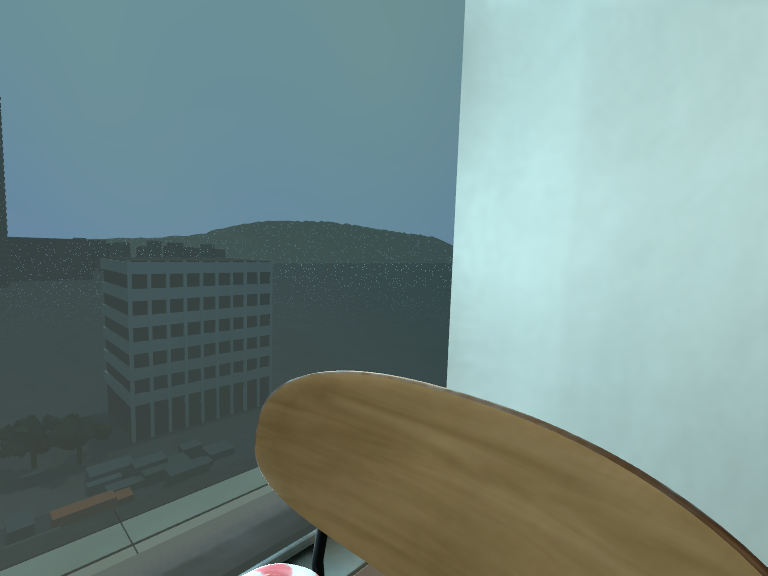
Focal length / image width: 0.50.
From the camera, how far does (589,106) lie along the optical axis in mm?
605

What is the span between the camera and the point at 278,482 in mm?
545

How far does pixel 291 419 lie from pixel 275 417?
2.8cm

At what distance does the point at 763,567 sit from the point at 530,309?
459 mm

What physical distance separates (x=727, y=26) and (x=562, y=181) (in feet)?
0.831

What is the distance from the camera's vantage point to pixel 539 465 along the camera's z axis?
36.0 centimetres

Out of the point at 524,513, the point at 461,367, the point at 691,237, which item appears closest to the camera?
the point at 524,513

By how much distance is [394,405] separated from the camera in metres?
0.477

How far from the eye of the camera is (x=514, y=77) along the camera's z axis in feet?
2.244

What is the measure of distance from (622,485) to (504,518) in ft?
0.381

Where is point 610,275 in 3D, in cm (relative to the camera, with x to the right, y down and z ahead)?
(34.0, -1.9, 59.6)

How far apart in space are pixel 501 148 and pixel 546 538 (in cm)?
59.4

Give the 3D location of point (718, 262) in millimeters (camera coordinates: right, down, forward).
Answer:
(430, -33, 510)

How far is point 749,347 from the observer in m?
0.493

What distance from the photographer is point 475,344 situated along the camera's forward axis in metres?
0.761

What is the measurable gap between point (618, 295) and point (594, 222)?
116 mm

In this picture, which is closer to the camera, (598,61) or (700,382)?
(700,382)

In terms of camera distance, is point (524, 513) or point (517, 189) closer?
point (524, 513)

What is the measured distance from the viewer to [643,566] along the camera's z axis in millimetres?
290

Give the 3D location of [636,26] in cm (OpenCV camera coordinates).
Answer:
(35.6, -36.8, 55.9)

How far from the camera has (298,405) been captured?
549 millimetres

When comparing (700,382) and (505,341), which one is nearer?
(700,382)

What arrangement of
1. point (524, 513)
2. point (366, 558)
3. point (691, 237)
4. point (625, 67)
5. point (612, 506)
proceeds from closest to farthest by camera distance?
1. point (612, 506)
2. point (524, 513)
3. point (366, 558)
4. point (691, 237)
5. point (625, 67)
